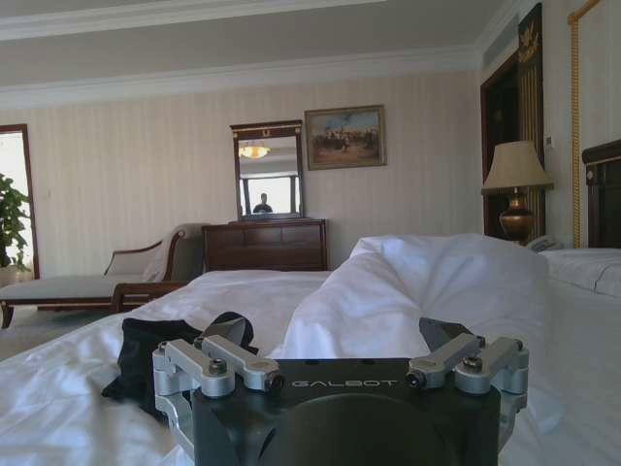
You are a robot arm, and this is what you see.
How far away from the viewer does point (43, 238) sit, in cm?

approximately 424.9 cm

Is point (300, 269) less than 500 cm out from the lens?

yes

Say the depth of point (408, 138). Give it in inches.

approximately 150.1 in

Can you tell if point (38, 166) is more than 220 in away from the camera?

no

